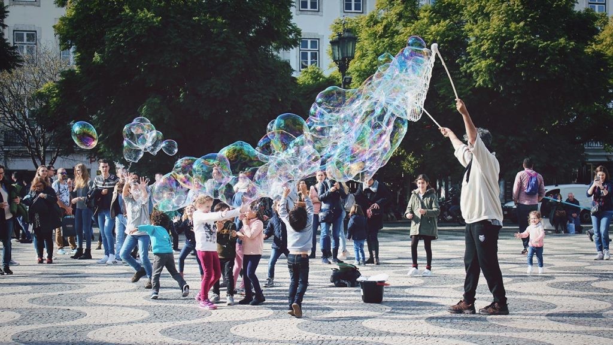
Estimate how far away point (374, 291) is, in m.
8.523
